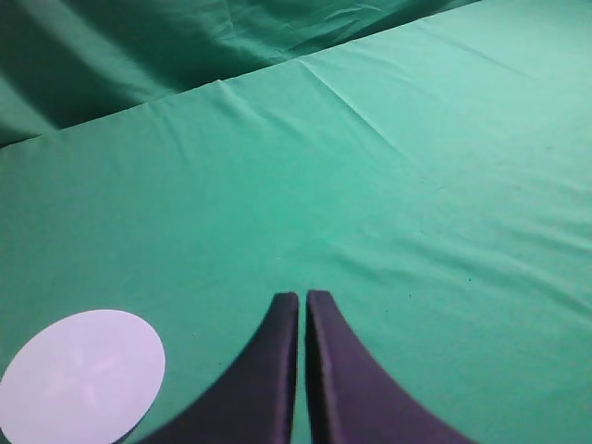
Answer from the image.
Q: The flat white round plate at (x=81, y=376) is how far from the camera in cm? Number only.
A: 35.0
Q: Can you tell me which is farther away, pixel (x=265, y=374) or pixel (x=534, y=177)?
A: pixel (x=534, y=177)
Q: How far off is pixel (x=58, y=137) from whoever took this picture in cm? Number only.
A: 63.1
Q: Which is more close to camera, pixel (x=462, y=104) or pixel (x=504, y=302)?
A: pixel (x=504, y=302)
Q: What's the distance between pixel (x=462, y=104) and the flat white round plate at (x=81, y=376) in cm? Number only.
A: 51.2
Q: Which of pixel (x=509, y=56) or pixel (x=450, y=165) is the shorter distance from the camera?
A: pixel (x=450, y=165)
